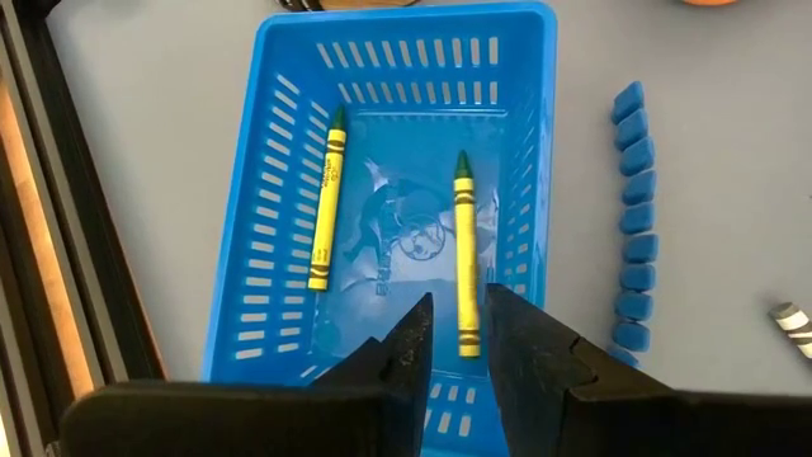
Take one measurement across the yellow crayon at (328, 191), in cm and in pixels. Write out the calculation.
Physical size ≈ 8.9 cm
Edges: (316, 290), (340, 107)
Size in the image = sqrt((340 - 316)^2 + (290 - 107)^2) = 185 px
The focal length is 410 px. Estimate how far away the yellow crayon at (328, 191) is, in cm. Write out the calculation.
Distance = focal length * physical size / size in the image = 410 * 8.9 / 185 = 19.7 cm
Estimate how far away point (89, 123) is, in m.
0.245
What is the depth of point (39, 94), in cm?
23.5
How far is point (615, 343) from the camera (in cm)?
16.8
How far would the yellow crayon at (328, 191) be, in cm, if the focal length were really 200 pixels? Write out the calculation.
Distance = focal length * physical size / size in the image = 200 * 8.9 / 185 = 9.6 cm
